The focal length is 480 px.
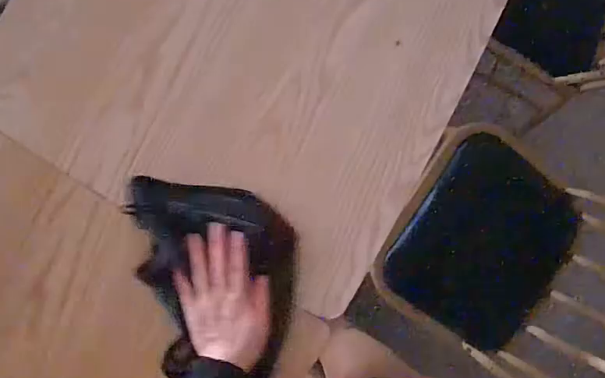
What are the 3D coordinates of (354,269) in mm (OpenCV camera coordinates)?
(62, 96, 567)

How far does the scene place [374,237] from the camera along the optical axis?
1.853 ft

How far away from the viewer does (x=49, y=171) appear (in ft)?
1.808

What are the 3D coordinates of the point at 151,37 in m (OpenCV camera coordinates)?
(-0.188, -0.190, 0.558)

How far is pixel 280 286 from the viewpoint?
1.828 ft

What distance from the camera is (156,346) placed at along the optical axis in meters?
0.551

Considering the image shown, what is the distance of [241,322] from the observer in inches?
21.11

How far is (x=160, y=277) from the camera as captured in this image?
1.815 feet

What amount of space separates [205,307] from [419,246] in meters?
0.496

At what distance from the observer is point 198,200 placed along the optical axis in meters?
0.560

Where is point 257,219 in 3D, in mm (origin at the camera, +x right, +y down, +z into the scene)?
(-53, 35, 557)

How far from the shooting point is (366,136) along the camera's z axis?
56.1 cm

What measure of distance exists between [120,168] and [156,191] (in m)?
0.055

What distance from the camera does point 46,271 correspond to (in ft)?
1.823
